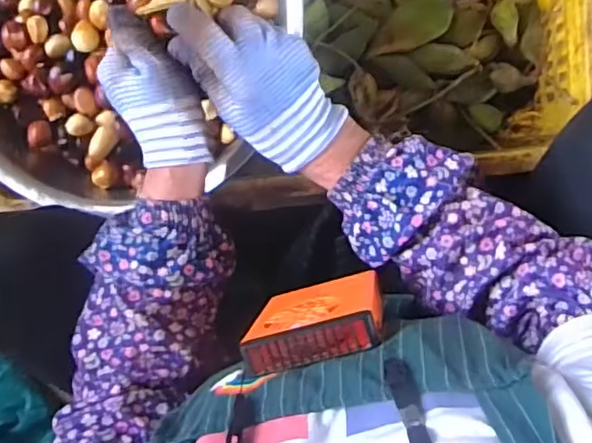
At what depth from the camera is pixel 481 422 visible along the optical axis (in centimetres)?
27.5

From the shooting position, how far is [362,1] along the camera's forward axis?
65.6 centimetres

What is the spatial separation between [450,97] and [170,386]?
40.9cm

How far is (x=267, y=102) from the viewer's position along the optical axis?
0.400 meters

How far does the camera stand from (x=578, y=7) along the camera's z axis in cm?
54.5

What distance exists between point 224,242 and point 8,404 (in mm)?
719

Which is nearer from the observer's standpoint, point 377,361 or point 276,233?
point 377,361

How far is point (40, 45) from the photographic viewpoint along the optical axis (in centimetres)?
56.3

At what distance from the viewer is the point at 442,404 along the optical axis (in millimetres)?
291

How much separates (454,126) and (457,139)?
0.052 feet

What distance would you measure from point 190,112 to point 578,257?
28.5 centimetres

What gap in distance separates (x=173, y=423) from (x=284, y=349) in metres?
0.084

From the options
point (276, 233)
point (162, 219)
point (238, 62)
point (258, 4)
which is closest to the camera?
point (238, 62)

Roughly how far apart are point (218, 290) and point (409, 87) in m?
0.315

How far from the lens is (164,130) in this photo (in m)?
0.426

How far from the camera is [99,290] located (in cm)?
46.7

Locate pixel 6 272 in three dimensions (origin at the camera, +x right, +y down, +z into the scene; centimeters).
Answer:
(-24.0, 4.2, 49.4)

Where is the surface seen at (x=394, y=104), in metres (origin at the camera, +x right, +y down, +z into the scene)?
(0.109, -0.129, 0.654)

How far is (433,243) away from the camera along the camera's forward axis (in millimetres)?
413

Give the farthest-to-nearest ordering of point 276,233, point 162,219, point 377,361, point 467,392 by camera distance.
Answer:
1. point 276,233
2. point 162,219
3. point 377,361
4. point 467,392

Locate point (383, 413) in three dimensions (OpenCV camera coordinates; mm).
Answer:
(45, 99, 306)

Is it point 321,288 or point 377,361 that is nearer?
point 377,361

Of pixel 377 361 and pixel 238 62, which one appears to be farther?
pixel 238 62
